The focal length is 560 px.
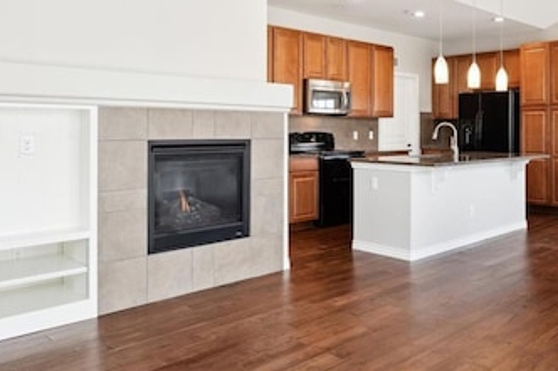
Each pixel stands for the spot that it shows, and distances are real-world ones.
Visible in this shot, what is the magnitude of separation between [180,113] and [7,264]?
4.87 ft

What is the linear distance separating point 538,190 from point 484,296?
4.14 m

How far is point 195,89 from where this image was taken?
4.22m

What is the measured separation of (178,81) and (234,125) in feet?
2.12

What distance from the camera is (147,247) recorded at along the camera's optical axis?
426 centimetres

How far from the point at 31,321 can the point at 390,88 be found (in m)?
5.46

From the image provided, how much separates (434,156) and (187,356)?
3.77 m

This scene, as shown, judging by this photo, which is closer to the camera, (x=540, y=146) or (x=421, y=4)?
(x=421, y=4)

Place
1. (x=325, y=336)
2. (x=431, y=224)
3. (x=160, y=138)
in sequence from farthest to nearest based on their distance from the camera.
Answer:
1. (x=431, y=224)
2. (x=160, y=138)
3. (x=325, y=336)

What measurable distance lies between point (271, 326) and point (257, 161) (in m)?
1.55

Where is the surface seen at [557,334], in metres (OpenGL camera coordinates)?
(1.67, -0.91, -3.23)

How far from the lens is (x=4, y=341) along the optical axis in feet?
12.1

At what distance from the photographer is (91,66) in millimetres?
3919

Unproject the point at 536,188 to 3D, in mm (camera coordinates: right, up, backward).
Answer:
(3661, -67, -7492)

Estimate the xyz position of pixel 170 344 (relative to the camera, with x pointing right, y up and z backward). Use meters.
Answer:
(-0.59, -0.90, -3.49)

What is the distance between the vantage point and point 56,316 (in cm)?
389

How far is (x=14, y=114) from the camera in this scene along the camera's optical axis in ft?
12.7

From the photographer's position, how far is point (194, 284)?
14.7 ft

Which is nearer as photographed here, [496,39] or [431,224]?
[431,224]

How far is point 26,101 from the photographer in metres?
3.65

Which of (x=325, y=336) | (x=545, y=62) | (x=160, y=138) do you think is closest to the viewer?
(x=325, y=336)

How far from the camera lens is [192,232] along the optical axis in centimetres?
446

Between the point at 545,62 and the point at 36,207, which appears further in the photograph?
the point at 545,62
